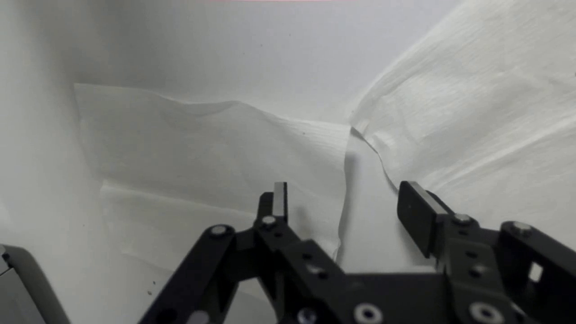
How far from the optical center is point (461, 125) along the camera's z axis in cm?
15.5

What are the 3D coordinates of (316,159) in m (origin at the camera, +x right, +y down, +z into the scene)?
(0.020, -0.002, 0.188)

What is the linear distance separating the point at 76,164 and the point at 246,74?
17.5 centimetres

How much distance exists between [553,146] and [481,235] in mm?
72

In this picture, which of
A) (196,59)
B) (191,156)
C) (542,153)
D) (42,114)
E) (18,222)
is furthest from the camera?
(18,222)

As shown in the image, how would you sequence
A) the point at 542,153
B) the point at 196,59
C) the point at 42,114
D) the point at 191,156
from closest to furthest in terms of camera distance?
the point at 542,153
the point at 196,59
the point at 191,156
the point at 42,114

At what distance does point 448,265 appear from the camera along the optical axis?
0.088 metres

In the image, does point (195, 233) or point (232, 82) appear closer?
point (232, 82)

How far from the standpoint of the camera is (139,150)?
228mm

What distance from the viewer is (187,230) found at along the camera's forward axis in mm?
248

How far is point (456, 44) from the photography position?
14.3 cm

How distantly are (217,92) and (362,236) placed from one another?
0.430ft

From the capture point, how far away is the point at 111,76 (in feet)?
0.684

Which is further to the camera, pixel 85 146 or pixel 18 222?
pixel 18 222

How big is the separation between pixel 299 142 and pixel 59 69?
18.1 cm

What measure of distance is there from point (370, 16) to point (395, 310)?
13.1 cm

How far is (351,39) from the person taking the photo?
157 millimetres

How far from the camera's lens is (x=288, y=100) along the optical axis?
179 millimetres

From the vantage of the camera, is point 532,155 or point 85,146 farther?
point 85,146

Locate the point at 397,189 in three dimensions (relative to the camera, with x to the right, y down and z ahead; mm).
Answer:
(66, 16, 179)

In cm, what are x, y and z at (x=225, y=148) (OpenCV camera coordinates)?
(-3.8, -0.9, 20.4)

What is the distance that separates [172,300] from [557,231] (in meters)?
0.193

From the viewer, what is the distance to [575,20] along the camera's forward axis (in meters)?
0.128
